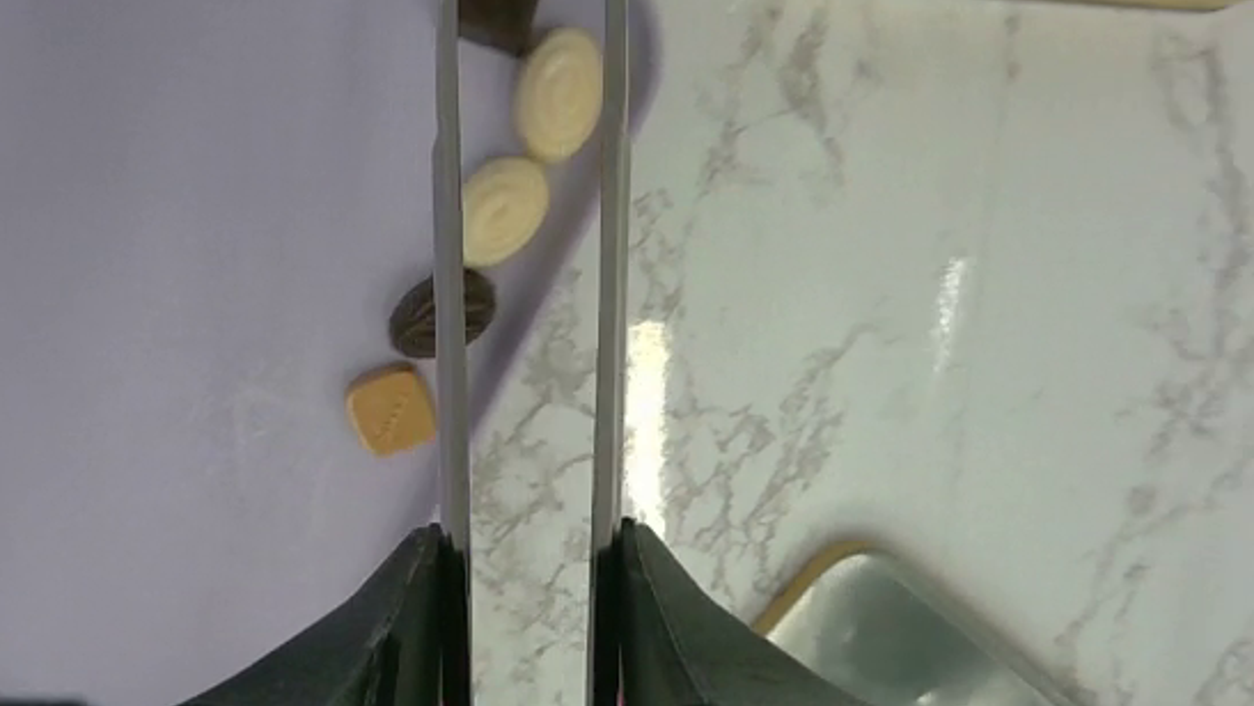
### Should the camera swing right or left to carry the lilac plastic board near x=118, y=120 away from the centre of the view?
right

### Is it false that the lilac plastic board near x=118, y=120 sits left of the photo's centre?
no

